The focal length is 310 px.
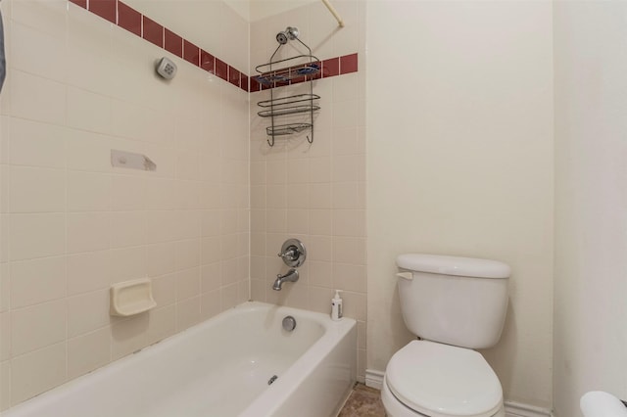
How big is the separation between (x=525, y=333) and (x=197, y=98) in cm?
188

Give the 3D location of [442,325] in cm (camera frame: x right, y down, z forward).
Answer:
(54, 49, 129)

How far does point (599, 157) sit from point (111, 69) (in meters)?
1.60

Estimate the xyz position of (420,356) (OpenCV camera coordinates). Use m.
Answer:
(0.40, 0.56, 1.15)

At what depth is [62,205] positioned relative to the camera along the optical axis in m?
1.02

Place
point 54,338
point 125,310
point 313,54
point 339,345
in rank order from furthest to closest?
1. point 313,54
2. point 339,345
3. point 125,310
4. point 54,338

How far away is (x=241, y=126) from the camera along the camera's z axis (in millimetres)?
1849

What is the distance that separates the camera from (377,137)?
5.24ft

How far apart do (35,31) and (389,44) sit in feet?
4.67

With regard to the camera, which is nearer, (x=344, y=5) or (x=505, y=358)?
(x=505, y=358)

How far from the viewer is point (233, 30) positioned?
177cm

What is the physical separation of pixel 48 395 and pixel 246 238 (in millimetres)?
1100

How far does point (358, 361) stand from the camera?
5.46ft

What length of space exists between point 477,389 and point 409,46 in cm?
148

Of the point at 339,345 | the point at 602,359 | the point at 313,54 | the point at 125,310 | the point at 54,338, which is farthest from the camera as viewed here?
the point at 313,54

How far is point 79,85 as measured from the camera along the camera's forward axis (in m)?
1.06

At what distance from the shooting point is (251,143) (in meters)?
1.91

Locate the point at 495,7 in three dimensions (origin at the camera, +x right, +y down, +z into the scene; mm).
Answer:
(812, -900, 1372)

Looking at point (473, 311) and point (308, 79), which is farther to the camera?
point (308, 79)

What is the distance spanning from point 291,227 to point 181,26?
1.13m

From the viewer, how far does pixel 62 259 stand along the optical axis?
3.35 feet

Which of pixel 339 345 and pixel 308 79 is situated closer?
pixel 339 345

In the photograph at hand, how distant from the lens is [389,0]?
1.56 m
